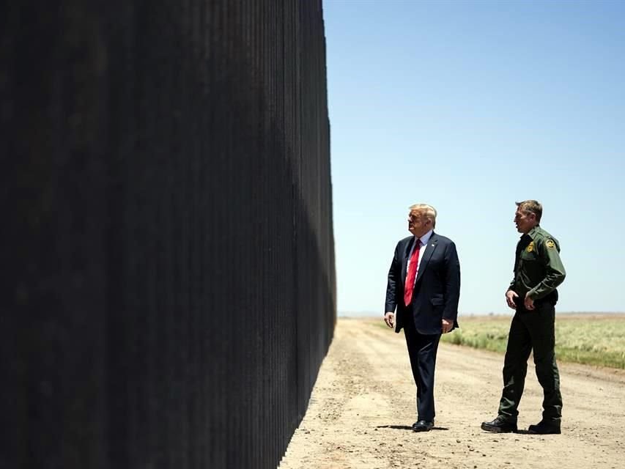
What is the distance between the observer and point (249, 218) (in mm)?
5074

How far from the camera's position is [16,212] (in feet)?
6.57

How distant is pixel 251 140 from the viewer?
5.16 metres

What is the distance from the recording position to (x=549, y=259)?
866 cm

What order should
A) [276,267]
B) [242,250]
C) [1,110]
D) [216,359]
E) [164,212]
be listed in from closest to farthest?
[1,110], [164,212], [216,359], [242,250], [276,267]

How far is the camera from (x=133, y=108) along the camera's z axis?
2.67 meters

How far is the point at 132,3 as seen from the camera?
2633 millimetres

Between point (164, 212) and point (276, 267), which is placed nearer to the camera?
point (164, 212)

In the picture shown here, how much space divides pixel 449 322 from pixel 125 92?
652 centimetres

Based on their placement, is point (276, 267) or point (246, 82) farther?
point (276, 267)

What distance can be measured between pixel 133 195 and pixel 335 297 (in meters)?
42.4

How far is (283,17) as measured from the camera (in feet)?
26.5

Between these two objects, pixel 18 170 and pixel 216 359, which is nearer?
pixel 18 170

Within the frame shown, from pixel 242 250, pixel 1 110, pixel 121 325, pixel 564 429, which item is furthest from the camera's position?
pixel 564 429

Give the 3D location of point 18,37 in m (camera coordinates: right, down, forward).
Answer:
(-0.68, -0.45, 2.05)

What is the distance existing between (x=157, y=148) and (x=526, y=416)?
8140 mm

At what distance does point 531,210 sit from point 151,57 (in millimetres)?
6717

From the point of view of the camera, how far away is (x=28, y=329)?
6.60 ft

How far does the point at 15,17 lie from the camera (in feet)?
6.71

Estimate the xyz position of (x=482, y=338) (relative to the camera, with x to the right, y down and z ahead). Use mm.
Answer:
(7523, 4589, 39237)

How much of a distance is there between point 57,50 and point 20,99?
6.9 inches

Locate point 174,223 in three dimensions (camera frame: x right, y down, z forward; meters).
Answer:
(-0.49, -0.04, 3.14)

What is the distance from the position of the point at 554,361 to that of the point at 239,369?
5023mm
